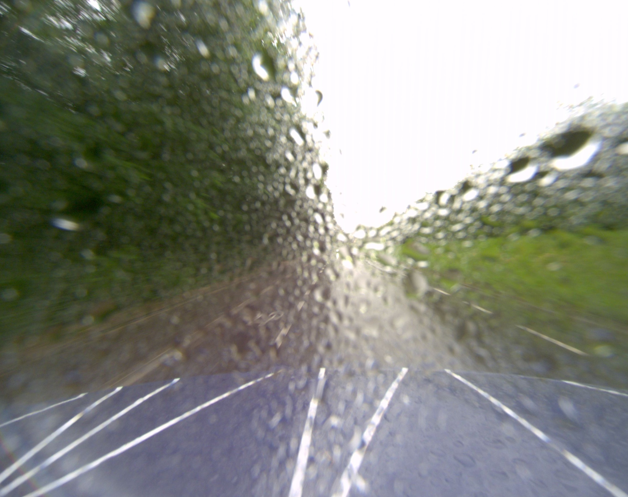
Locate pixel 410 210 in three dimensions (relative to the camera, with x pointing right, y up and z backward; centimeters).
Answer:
(1094, 432, -2700)

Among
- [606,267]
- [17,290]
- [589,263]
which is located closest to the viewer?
[17,290]

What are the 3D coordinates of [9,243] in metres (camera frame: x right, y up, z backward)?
(-4.67, 0.08, -3.93)

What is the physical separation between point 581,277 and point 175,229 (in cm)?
1058

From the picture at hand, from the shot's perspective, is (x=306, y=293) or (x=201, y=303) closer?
(x=201, y=303)

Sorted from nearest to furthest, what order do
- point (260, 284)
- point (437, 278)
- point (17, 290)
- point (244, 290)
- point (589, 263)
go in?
point (17, 290)
point (589, 263)
point (244, 290)
point (260, 284)
point (437, 278)

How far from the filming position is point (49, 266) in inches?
180

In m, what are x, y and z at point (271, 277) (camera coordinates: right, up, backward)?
(-2.03, -1.40, -11.87)

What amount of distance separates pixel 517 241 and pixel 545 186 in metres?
2.23

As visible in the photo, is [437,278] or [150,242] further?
[437,278]

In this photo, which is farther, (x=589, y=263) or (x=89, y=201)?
(x=589, y=263)

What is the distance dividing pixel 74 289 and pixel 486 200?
16.1 m

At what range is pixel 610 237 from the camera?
7.16m

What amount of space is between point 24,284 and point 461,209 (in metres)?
18.4

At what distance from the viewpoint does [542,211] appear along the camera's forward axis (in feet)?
30.4

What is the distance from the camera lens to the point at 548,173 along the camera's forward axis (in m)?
9.03

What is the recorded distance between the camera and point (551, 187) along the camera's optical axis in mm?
8755

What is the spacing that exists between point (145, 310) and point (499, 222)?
15096 mm

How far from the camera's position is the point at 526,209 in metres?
10.1

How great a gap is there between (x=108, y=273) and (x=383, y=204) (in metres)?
30.4

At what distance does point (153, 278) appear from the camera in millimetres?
5956

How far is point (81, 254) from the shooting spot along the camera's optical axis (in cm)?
535

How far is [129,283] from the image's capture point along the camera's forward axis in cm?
545
